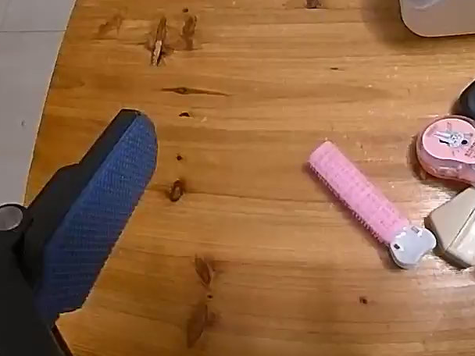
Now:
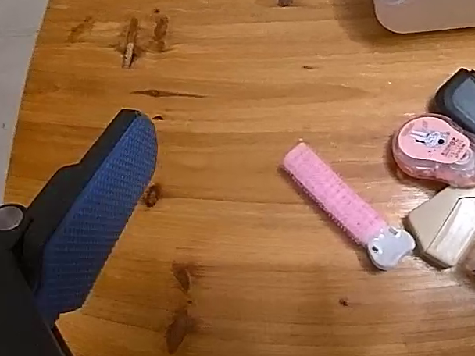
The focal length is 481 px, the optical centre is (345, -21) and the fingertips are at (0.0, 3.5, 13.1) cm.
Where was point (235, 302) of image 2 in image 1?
[254, 298]
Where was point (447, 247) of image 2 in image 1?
[467, 246]
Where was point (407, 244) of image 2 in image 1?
[428, 243]
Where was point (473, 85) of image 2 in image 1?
out of view
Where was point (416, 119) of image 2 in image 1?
[440, 120]
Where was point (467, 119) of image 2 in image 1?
out of view
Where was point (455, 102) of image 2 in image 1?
out of view
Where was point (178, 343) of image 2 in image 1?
[196, 338]
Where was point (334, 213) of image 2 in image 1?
[358, 211]
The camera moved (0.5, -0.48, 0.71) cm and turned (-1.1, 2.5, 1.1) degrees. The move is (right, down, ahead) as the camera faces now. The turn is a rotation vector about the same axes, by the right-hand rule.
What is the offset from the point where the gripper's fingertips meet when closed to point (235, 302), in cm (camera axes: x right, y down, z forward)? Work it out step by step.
Match in image 1: (254, 298)
Lens distortion: too large to triangulate
Depth by eye ≈ 25.7 cm
Right of the camera ≈ -7.2 cm
Down from the camera ≈ 21.2 cm
Offset = (right, down, depth) − fingertips = (-7.2, 21.2, 25.7) − (0.0, 3.5, 13.1) = (-7.2, 17.7, 12.6) cm
Between the fingers? no
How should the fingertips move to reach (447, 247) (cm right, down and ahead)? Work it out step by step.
Match in image 1: (467, 246)
Lens distortion: too large to triangulate
Depth by eye ≈ 26.0 cm
Right of the camera ≈ 6.3 cm
Down from the camera ≈ 16.6 cm
Offset = (right, down, depth) − fingertips = (6.3, 16.6, 26.0) − (0.0, 3.5, 13.1) = (6.3, 13.1, 12.9) cm
Between the fingers? no
